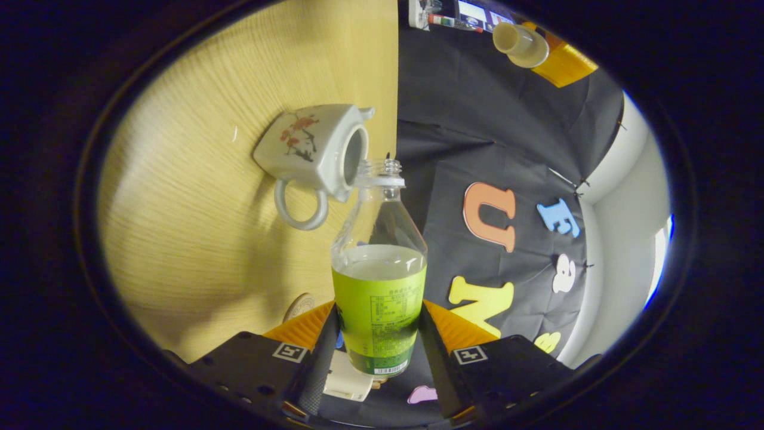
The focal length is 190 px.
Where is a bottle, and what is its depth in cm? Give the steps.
Pixel: (378, 246)
Endpoints: (332, 271), (426, 266)
Span in pixels = √((426 - 332)² + (271 - 266)²) = 94 px
Actual span ≈ 5.3 cm
Distance from the camera = focal length × actual span / span in pixels = 190 × 5.3 / 94 = 10.7 cm
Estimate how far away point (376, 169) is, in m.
0.104
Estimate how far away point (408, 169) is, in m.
0.783
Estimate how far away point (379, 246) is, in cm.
9.8
